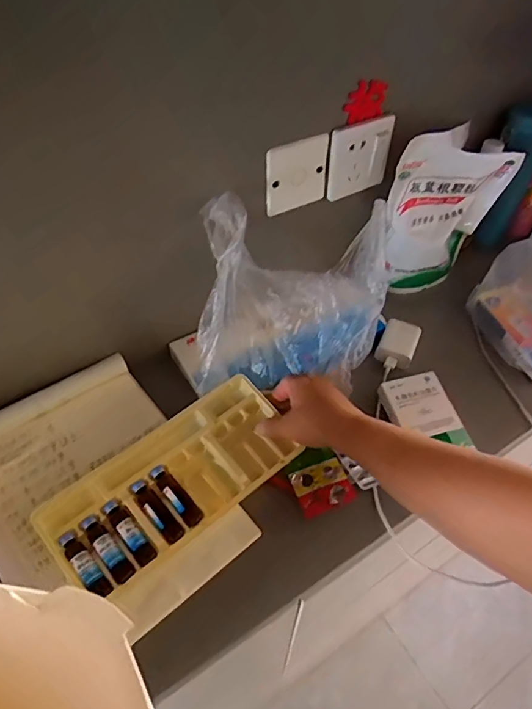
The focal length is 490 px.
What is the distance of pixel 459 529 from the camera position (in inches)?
14.83

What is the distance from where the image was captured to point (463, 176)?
1.946 ft

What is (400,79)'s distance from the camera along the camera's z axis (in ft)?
2.18

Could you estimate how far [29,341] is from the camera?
533 mm

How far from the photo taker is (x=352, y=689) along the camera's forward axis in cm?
114.5

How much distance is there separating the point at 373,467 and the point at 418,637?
101.3 cm

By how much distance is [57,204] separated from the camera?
0.51 metres

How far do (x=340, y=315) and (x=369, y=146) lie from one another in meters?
0.20

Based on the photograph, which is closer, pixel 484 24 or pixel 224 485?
pixel 224 485

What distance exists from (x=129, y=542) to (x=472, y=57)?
0.68m

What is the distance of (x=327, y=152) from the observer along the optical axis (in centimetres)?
55.0

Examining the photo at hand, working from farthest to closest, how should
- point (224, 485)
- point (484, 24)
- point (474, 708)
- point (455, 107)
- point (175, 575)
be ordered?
point (474, 708) > point (455, 107) > point (484, 24) > point (224, 485) > point (175, 575)

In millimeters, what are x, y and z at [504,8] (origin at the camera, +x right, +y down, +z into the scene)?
(261, -376, 527)

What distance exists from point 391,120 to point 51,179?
370 mm

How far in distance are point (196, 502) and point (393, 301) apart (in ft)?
1.32

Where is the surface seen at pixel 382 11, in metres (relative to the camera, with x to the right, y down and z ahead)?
(0.146, -0.427, 0.613)

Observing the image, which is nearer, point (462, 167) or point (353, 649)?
point (462, 167)

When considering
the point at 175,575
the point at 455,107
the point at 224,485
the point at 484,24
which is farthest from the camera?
the point at 455,107

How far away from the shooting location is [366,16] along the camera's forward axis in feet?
2.08

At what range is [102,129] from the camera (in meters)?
0.50

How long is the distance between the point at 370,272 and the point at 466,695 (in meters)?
1.12

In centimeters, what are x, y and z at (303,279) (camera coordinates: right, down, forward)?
(4.2, -8.2, 53.6)

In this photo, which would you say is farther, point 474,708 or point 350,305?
point 474,708
